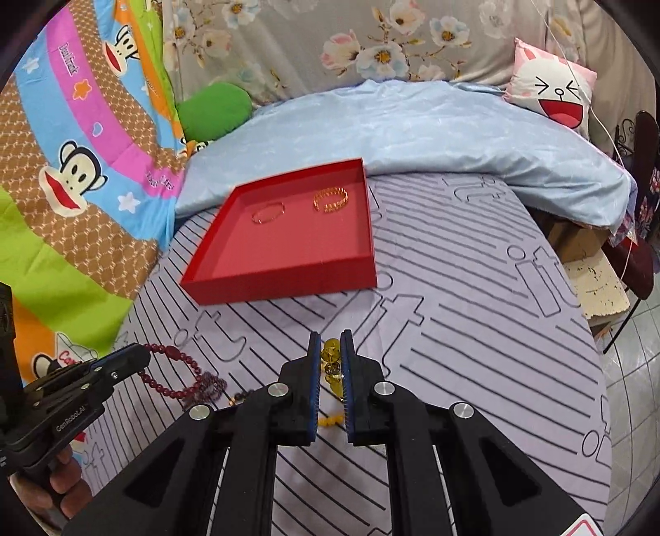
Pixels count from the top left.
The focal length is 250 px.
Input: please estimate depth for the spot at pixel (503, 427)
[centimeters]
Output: Approximately 14.8 centimeters
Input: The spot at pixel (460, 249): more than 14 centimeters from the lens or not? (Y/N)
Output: Y
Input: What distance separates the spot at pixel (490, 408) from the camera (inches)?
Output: Approximately 6.4 inches
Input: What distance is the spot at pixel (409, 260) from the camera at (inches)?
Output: Approximately 11.3 inches
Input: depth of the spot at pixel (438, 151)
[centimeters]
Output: Approximately 39.6 centimeters
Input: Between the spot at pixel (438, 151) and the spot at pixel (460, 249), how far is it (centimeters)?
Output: Approximately 23.2 centimeters
